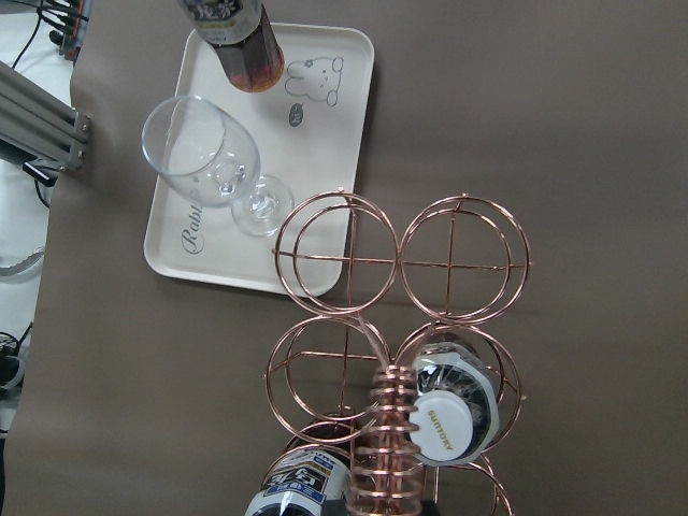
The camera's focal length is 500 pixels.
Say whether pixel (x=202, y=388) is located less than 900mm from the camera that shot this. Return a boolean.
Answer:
true
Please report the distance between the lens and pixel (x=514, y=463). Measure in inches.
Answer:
~19.0in
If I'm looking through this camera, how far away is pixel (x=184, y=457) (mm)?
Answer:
~521mm
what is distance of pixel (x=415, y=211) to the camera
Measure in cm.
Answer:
~53.1cm
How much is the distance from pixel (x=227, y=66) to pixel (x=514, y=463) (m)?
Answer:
~0.467m
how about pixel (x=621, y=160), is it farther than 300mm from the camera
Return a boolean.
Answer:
true
